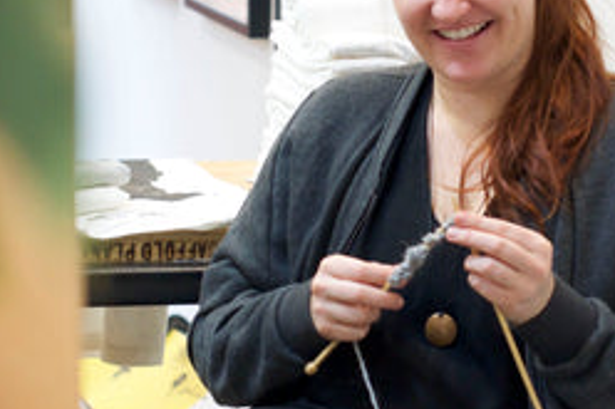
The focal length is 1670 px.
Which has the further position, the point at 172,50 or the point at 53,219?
the point at 172,50

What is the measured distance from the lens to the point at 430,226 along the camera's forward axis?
1910 millimetres

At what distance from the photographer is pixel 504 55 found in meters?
1.91

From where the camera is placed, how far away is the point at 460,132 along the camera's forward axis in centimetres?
196

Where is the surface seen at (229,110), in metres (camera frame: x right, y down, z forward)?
(-0.21, -0.25, 4.51)

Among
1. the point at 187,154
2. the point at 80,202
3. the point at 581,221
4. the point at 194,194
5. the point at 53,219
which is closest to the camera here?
the point at 53,219

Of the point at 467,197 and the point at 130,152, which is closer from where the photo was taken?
the point at 467,197

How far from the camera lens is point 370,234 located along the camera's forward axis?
1942mm

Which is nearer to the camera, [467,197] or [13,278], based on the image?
[13,278]

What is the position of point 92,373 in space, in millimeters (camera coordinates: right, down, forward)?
(-473, 371, 3731)

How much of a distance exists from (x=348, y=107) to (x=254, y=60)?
2153mm

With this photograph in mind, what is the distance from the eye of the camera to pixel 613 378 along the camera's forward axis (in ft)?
5.64

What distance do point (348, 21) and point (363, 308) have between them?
100cm

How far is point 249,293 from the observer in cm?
202

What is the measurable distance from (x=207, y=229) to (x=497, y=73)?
2.19 ft

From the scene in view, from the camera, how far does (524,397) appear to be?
1.85 metres

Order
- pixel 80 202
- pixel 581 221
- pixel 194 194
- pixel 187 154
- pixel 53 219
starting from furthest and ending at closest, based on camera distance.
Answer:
1. pixel 187 154
2. pixel 194 194
3. pixel 581 221
4. pixel 80 202
5. pixel 53 219

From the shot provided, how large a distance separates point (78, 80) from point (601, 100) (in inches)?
67.2

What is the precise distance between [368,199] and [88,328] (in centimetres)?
116

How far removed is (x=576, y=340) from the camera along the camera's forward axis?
170cm

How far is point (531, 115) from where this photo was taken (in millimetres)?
1912

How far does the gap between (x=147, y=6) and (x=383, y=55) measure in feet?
9.89

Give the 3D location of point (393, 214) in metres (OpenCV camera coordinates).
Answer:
(0.10, 0.01, 1.94)
